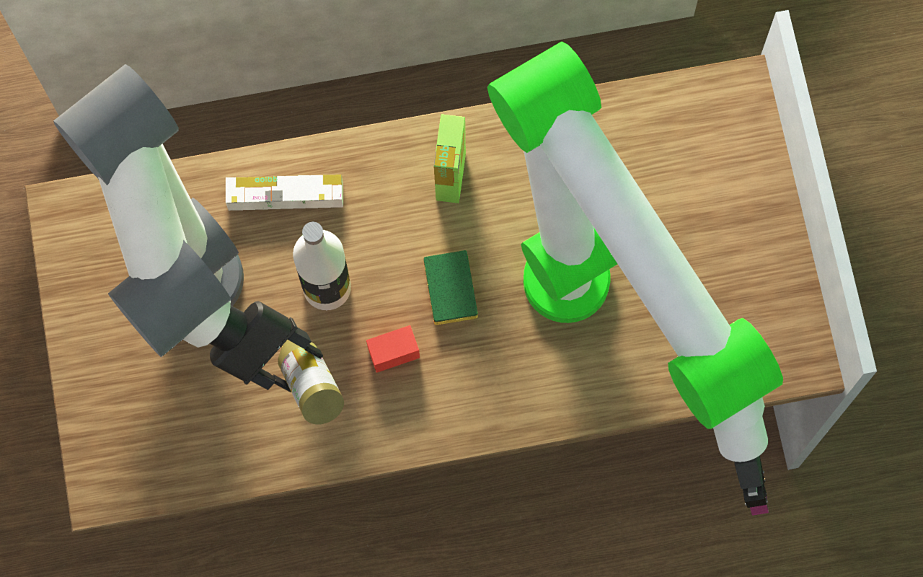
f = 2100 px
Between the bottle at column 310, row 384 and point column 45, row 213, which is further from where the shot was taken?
Point column 45, row 213, by depth.

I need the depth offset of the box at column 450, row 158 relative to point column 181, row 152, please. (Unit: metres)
Around -0.86 metres, I think.

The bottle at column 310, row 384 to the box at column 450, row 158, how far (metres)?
It's about 0.50 metres.

